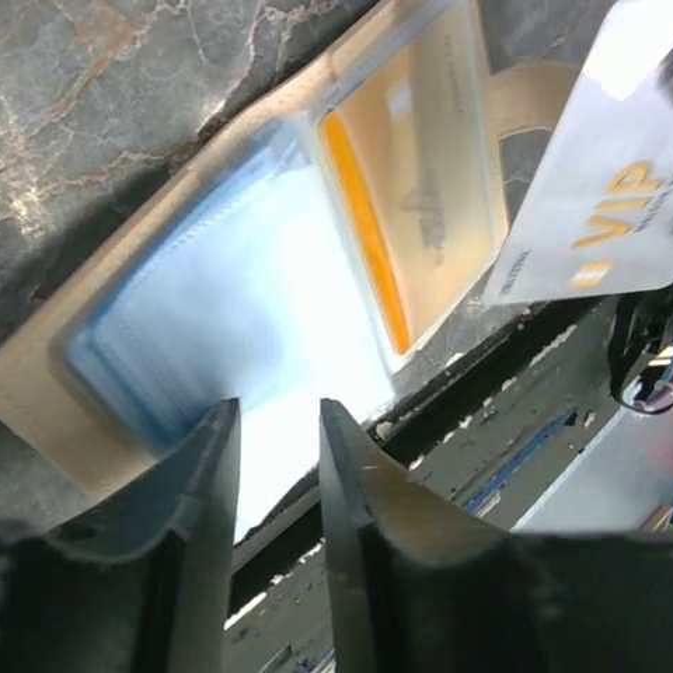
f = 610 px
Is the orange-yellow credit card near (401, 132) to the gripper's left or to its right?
I'd say right.
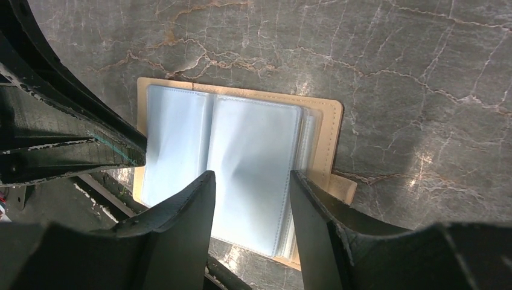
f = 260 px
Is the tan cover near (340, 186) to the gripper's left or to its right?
I'd say right.
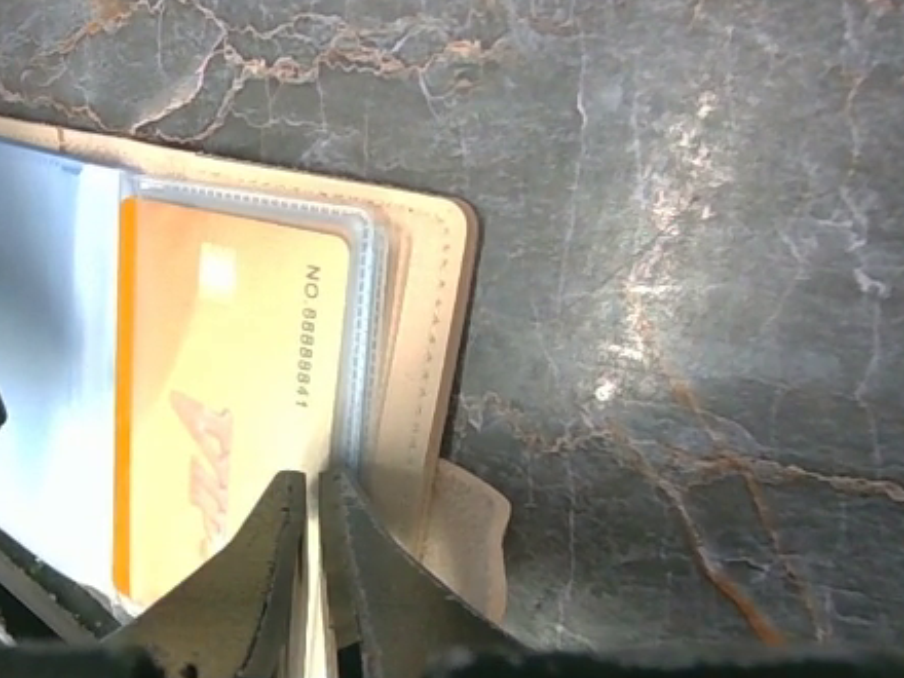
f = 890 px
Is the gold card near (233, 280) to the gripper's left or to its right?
I'd say left.
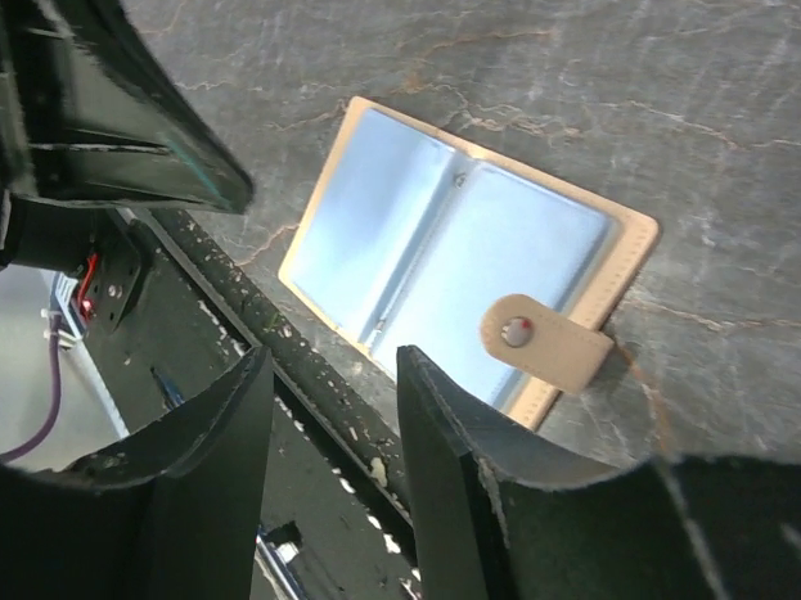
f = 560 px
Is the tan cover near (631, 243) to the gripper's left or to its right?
I'd say right.
